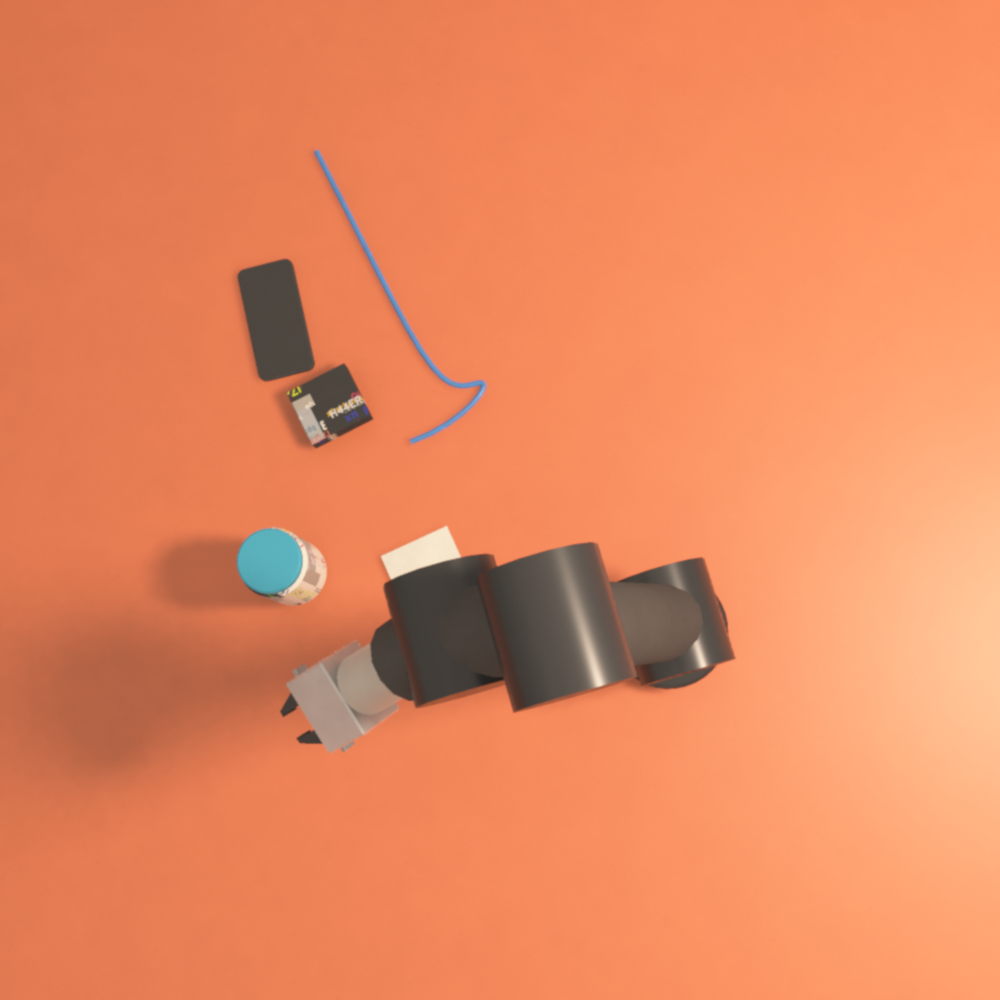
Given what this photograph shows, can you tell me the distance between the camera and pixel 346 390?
166.4cm

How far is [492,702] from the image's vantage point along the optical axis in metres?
1.618

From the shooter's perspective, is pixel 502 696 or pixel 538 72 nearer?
pixel 502 696

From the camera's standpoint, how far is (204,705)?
5.396 ft

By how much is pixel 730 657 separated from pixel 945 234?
0.596 m

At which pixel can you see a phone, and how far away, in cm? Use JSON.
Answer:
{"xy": [276, 320], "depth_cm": 170.2}

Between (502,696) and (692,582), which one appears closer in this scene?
(692,582)

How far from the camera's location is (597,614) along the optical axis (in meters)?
1.071

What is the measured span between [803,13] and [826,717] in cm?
84.1

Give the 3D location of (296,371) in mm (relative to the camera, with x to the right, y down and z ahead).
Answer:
(-242, -153, 1690)

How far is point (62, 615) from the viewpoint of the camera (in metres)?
1.675

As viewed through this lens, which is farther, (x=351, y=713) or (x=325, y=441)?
(x=325, y=441)

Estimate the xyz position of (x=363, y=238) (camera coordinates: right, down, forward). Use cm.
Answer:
(-16.4, -31.5, 171.2)

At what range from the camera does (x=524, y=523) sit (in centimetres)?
164.8

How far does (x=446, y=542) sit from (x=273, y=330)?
33.2 cm

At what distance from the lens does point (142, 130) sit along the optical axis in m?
1.763

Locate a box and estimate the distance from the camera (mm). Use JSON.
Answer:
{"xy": [329, 406], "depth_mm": 1663}

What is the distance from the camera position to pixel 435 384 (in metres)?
1.682

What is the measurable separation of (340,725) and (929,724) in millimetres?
683
